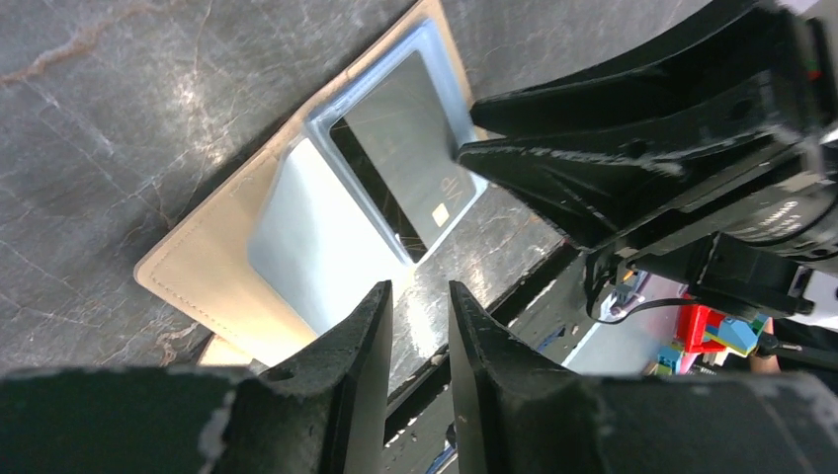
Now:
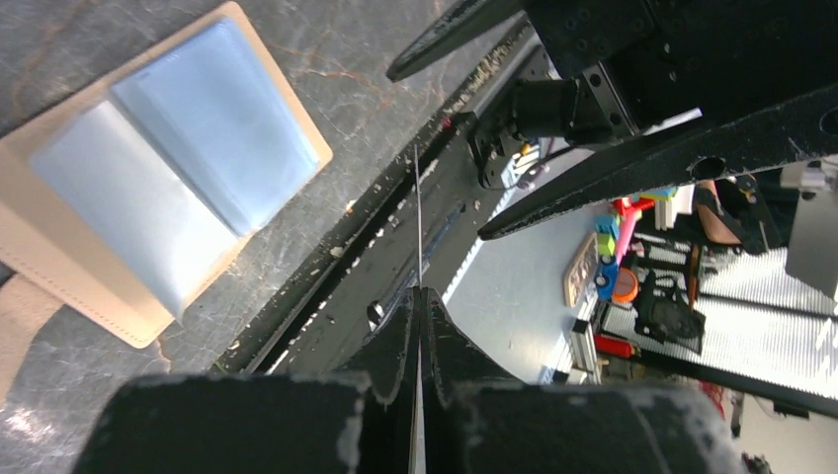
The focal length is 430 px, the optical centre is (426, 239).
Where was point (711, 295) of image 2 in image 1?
hidden
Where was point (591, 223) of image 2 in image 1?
[654, 353]
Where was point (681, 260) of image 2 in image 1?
hidden
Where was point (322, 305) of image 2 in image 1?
[411, 422]
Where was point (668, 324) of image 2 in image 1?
hidden
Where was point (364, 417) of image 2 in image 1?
on the gripper
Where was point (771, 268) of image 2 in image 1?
hidden
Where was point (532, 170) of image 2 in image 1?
[628, 297]
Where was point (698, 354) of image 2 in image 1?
out of view
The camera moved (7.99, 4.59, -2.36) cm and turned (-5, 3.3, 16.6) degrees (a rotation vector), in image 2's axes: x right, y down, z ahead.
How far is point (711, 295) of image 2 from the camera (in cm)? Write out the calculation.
Match in image 1: hidden, so can't triangulate
Depth by eye ≈ 371.7 cm
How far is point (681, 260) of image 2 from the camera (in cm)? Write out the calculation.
Match in image 1: hidden, so can't triangulate
Depth by eye ≈ 328.5 cm
